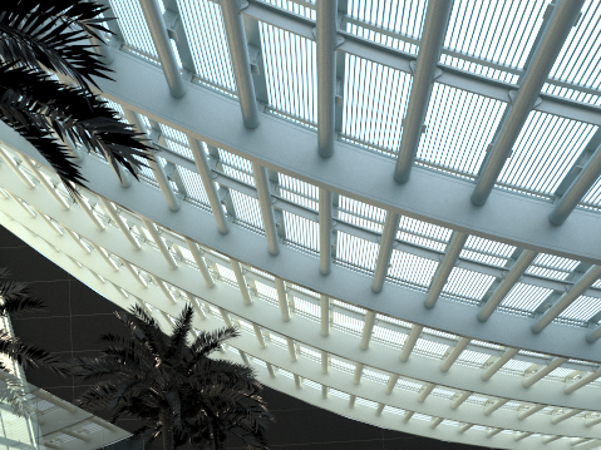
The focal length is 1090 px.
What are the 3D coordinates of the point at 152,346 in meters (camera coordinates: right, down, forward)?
(-3.47, 2.84, 25.66)

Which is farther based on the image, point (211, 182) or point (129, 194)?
point (129, 194)

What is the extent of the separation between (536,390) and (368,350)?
396 cm

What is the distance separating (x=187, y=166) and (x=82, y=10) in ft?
27.1

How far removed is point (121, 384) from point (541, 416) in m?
12.1

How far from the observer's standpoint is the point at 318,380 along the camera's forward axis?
1217 inches

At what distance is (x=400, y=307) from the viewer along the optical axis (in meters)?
19.1

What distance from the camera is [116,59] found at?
13.8 m

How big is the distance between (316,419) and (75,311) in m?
9.18

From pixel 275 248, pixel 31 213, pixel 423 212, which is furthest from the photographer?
pixel 31 213

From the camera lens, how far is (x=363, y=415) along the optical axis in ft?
120

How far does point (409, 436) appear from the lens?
36.9m

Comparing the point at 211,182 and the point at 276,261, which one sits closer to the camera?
the point at 211,182

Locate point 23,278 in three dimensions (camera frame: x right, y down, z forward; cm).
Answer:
(-966, 191, 3871)

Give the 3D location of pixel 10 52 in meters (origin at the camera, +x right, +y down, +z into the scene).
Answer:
(-2.36, -1.37, 9.41)

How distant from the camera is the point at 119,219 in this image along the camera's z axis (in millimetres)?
23401

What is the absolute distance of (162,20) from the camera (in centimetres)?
1187

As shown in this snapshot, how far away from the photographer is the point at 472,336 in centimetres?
1892

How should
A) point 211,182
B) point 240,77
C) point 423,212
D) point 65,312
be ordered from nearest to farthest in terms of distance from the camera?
point 240,77
point 423,212
point 211,182
point 65,312

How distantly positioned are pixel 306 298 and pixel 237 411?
1273cm

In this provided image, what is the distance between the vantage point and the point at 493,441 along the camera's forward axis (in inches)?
1429

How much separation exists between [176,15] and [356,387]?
1991 centimetres
